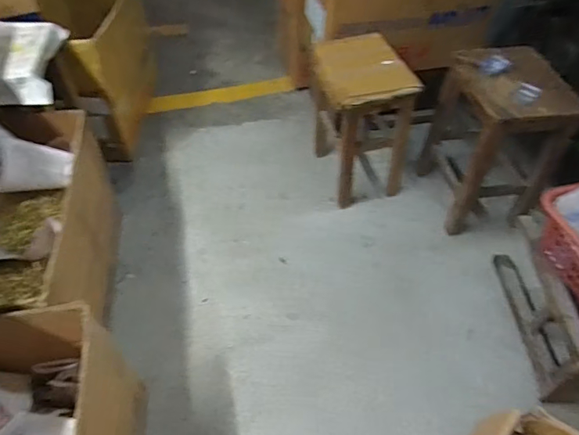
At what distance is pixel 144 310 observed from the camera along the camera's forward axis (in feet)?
4.308

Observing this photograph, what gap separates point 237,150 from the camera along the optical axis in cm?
174.4

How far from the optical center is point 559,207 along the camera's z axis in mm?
1063

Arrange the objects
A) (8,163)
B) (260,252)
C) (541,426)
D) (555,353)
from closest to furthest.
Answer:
(541,426), (8,163), (555,353), (260,252)

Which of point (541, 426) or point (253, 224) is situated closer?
point (541, 426)

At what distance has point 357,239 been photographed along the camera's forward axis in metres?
1.495

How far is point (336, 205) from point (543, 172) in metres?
0.631

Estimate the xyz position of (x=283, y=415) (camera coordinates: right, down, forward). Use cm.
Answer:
(-1.4, 48.4, 109.7)

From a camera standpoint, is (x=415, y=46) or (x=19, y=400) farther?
(x=415, y=46)

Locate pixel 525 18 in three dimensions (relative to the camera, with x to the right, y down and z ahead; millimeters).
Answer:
(916, -773, 1744)

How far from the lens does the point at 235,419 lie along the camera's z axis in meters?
1.075

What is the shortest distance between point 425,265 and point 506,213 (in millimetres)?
304

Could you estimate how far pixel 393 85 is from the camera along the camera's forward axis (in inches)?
49.33

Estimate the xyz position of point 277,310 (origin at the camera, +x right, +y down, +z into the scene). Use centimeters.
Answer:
(-3.5, 26.9, 130.4)

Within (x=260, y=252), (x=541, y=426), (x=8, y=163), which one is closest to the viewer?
(x=541, y=426)

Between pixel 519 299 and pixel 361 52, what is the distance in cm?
85.4

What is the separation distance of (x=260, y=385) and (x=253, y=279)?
33.6cm

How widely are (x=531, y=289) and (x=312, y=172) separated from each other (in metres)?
0.812

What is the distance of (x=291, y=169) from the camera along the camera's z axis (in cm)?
168.1

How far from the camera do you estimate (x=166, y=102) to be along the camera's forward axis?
194.1 centimetres

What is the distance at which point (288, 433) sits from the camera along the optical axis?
1.070 metres

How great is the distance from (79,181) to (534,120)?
1.154m
